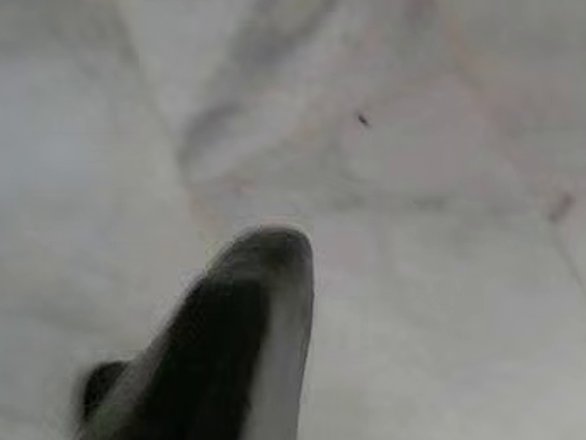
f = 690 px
Operator: Given 130 cm, is point x=571, y=214 nearer the camera than that?
A: No
B: Yes
Robot: B
Operator: How far away from the viewer does point x=294, y=11 sit?
A: 75.8 cm
B: 19.9 cm
C: 38.8 cm
Robot: A
Operator: At what distance from the camera does point x=525, y=131 appear?
A: 68.7 cm
B: 43.4 cm
C: 27.4 cm
Robot: A
